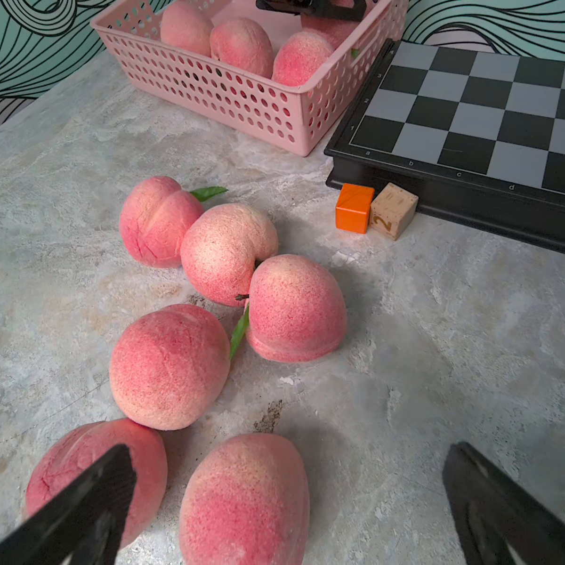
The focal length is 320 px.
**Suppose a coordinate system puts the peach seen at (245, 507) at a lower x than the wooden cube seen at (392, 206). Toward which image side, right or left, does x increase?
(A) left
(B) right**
B

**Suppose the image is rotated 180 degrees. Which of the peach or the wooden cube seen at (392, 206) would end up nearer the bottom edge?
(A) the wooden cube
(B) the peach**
A

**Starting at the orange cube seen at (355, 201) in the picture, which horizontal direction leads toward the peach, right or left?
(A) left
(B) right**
A

